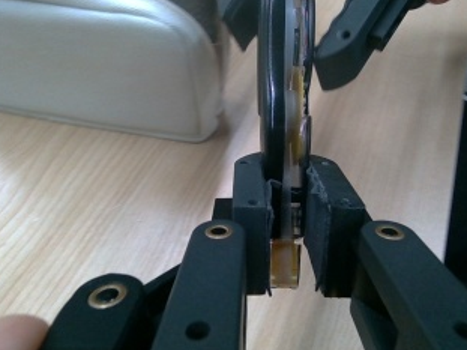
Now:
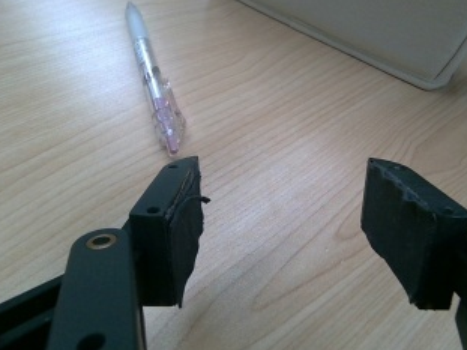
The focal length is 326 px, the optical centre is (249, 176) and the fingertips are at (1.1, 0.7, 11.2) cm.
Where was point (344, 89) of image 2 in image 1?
[131, 162]
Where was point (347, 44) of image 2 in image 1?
[110, 124]
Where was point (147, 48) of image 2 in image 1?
out of view
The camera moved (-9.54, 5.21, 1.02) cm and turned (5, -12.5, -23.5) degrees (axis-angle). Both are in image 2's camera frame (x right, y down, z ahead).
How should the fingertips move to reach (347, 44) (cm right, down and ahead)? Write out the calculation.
Match in image 1: (110, 124)
Lens distortion: small
Corrected for the turn = (110, 124) rotated by (-5, 12.5, 23.5) degrees = (211, 121)
Disparity in x = 211 - 347 = -136 px
Pixels from centre = 211 - 249 = -38 px
Depth = (focal length × move right - pixels from centre × move ahead) / disparity = (326 × (-9.54) - (-38) × 1.02) / (-136) = (-3110.04 - (-38.76)) / (-136) = -3071.28 / (-136) = 22.6 cm
Right of the camera = (x - centre x) × depth / focal length = (347 - 249) × 22.6 / 326 = 6.8 cm
Down from the camera = (y - centre y) × depth / focal length = (44 - 176) × 22.6 / 326 = -9.2 cm
Offset = (right, down, depth) - fingertips = (6.8, -9.2, 22.6) - (1.1, 0.7, 11.2) = (5.7, -9.9, 11.4) cm
Between the fingers? no
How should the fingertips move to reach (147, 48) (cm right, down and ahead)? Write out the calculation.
Match in image 1: out of view, so can't triangulate
Estimated depth ≈ 20.1 cm
Right of the camera = (x - centre x) × depth / focal length = (147 - 249) × 20.1 / 326 = -6.3 cm
Down from the camera = (y - centre y) × depth / focal length = (48 - 176) × 20.1 / 326 = -7.9 cm
Offset = (right, down, depth) - fingertips = (-6.3, -7.9, 20.1) - (1.1, 0.7, 11.2) = (-7.4, -8.6, 8.9) cm
Between the fingers? no
